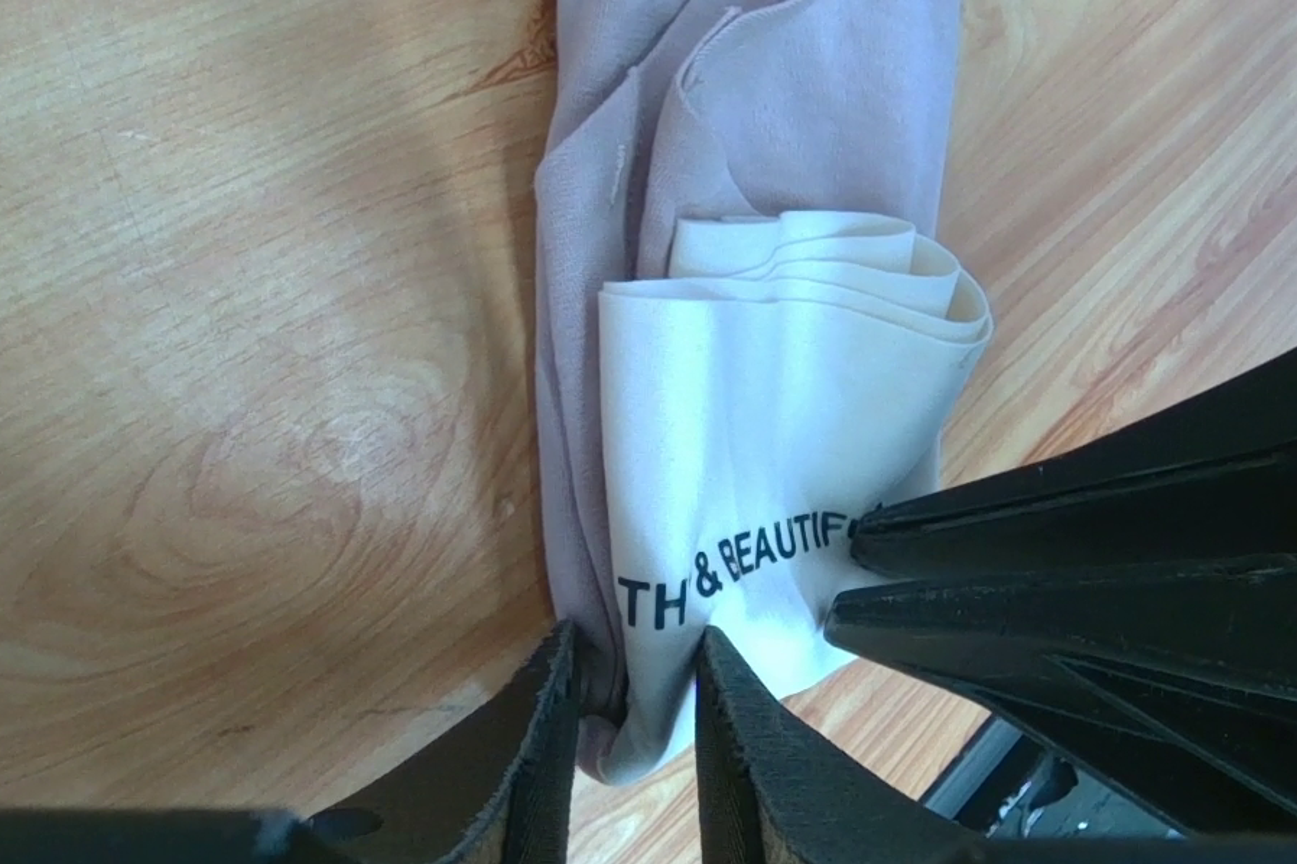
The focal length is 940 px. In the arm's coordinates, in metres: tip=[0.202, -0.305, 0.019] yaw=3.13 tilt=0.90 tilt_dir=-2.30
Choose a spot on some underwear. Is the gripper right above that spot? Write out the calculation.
Underwear: at (790, 130)
Spot straight below the gripper: (636, 648)
Gap right in the picture ≈ 0.035 m
Gap up in the picture ≈ 0.080 m
Picture right, in the arm's axes = (cos(yaw), sin(yaw)) = (cos(3.13), sin(3.13)) = (-1.000, 0.012)
Picture up, in the arm's axes = (-sin(yaw), cos(yaw)) = (-0.012, -1.000)
Move = gap right × picture right + gap up × picture up = 0.035 × (-1.000, 0.012) + 0.080 × (-0.012, -1.000) = (-0.036, -0.080) m
New position = tip + move = (0.202, -0.305) + (-0.036, -0.080) = (0.166, -0.385) m
Distance to move = √((-0.036)² + (-0.080)²) = 0.088 m
Lined up (within 0.02 m)? 0.088 ≥ 0.02, so no
